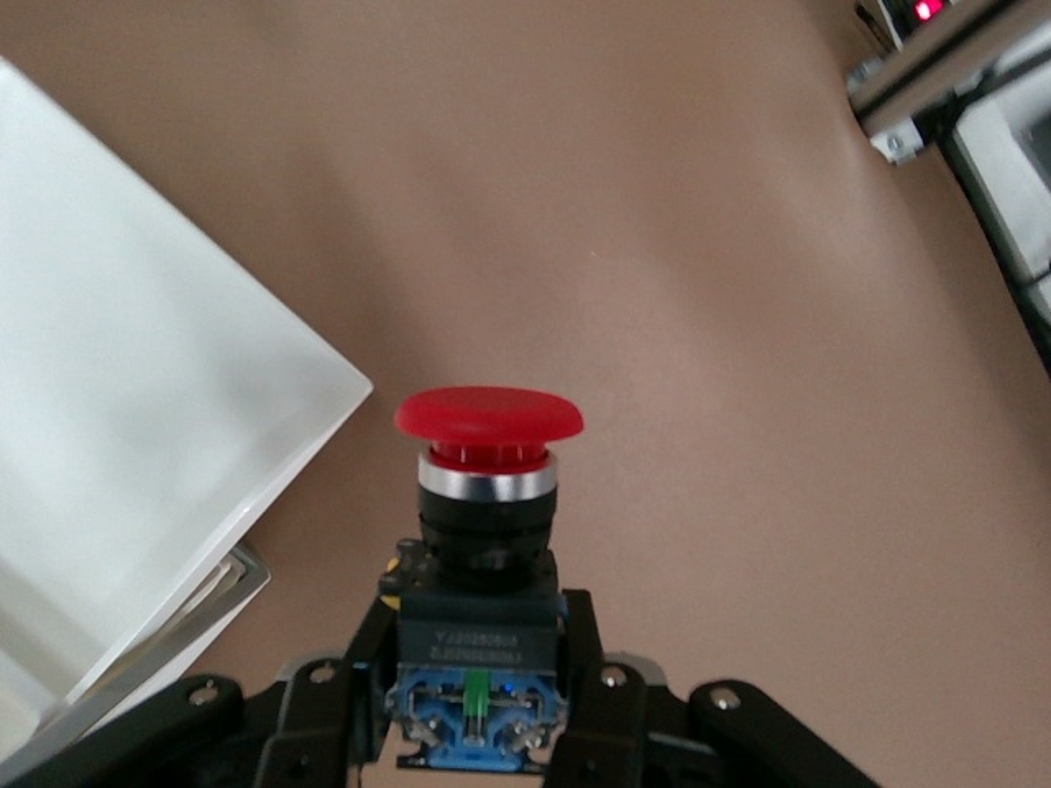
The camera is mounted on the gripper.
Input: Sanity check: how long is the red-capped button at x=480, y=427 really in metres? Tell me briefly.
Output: A ruler laid along the red-capped button at x=480, y=427 would read about 0.038 metres.
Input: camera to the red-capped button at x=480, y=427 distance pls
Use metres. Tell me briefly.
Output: The distance between the lens and the red-capped button at x=480, y=427 is 0.123 metres.
